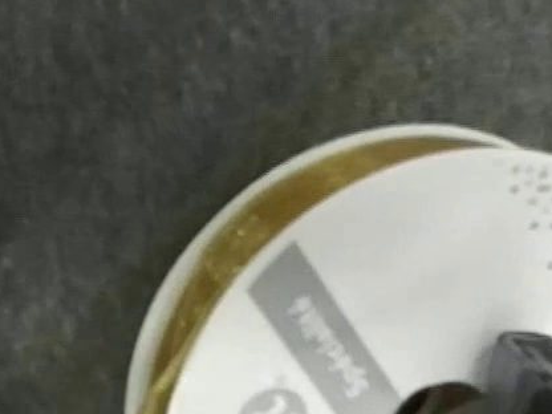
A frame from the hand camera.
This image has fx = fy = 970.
Query: How far apart, point to point, are the point at column 13, row 206 and the point at column 305, row 47 in cm?
Result: 5.7 centimetres
Query: What is the distance between the camera and the point at column 297, row 145 in cm?
Result: 18.0 centimetres
Query: does the point at column 305, row 47 sit further than 7 centimetres away from the lens
Return a boolean.
Result: true
Query: Compared with the point at column 162, row 394, is the point at column 471, row 88 farther from the camera? Return a boolean.
Result: true
